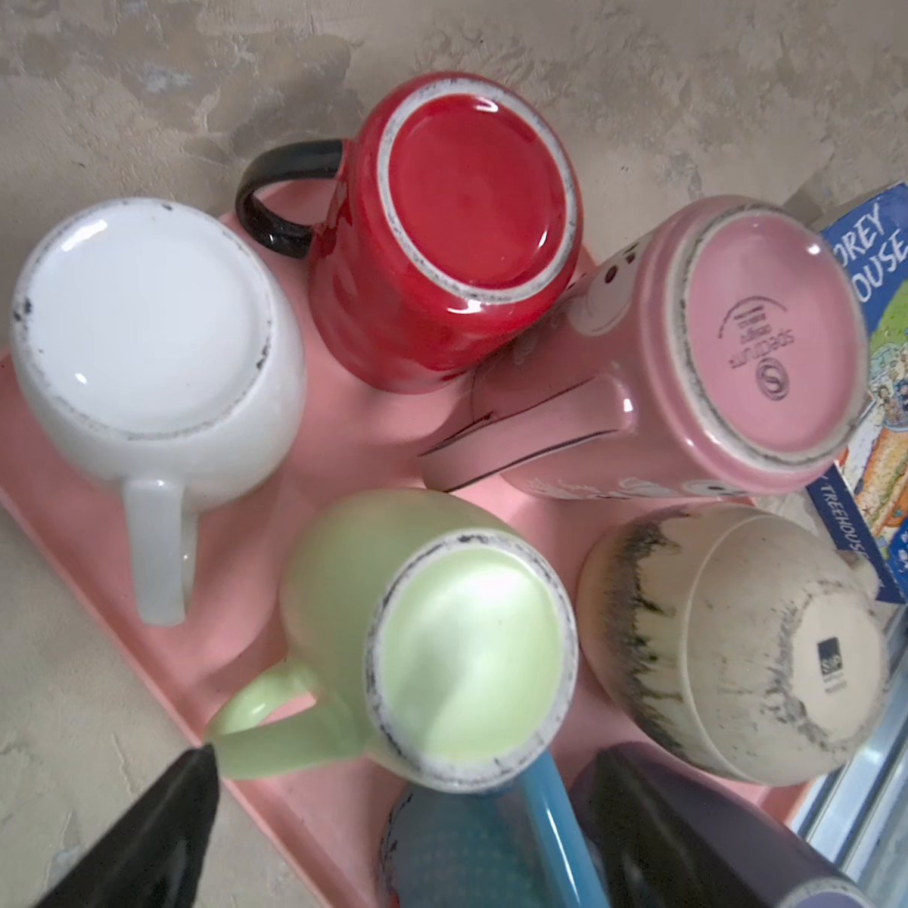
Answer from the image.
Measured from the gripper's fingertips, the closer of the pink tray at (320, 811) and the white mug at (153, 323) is the white mug.
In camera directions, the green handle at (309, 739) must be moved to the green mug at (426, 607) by 3.0 cm to the right, 3.6 cm up and 1.2 cm back.
